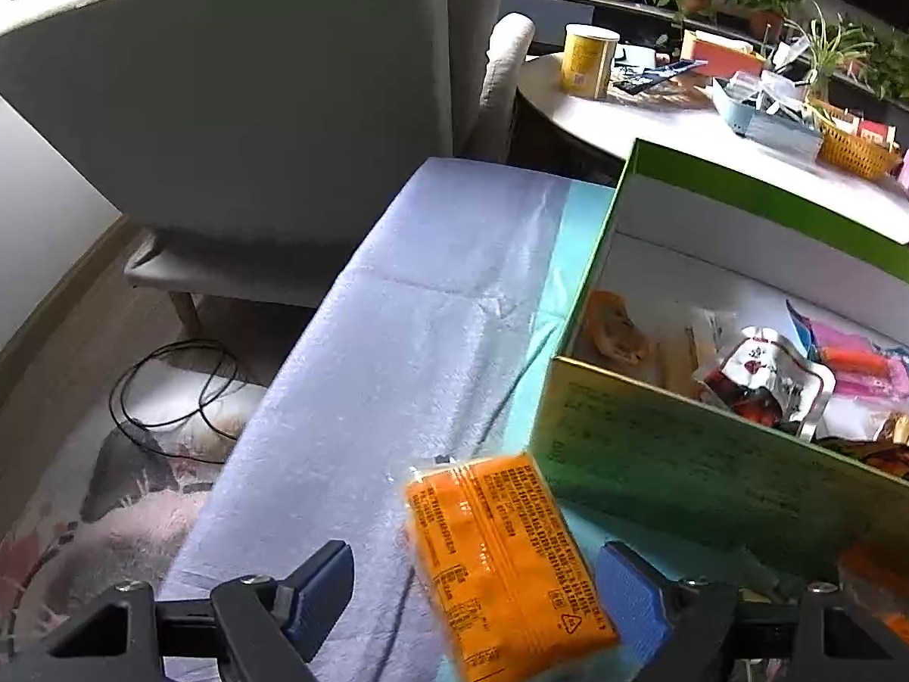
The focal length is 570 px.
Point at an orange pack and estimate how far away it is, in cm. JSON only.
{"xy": [512, 588], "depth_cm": 15.6}
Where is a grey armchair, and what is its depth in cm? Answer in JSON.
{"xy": [247, 79], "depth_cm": 45.0}
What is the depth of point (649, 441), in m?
0.177
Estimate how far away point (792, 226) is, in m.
0.289
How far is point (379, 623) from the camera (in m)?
0.179
